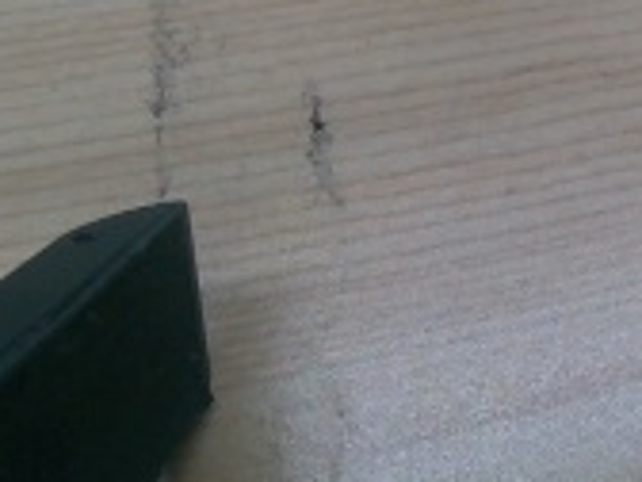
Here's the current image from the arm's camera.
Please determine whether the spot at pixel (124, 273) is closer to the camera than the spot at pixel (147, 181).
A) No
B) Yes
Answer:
B) Yes
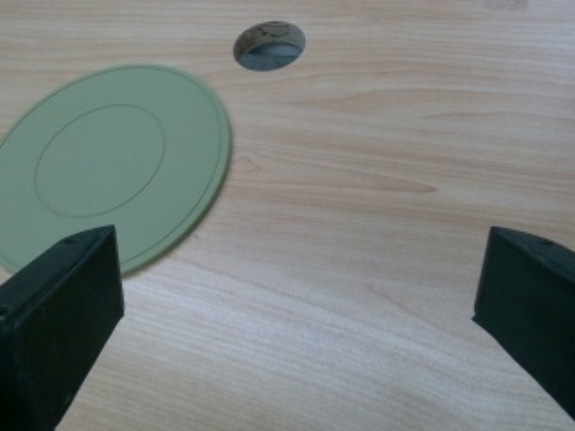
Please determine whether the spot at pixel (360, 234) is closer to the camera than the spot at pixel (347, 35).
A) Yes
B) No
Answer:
A) Yes
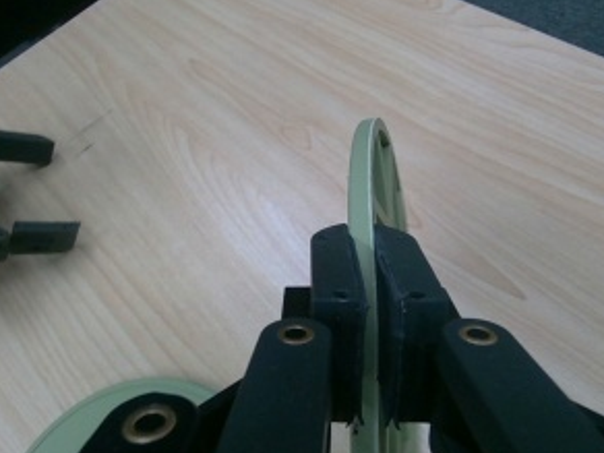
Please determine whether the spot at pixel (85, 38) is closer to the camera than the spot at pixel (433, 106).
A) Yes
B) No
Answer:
B) No
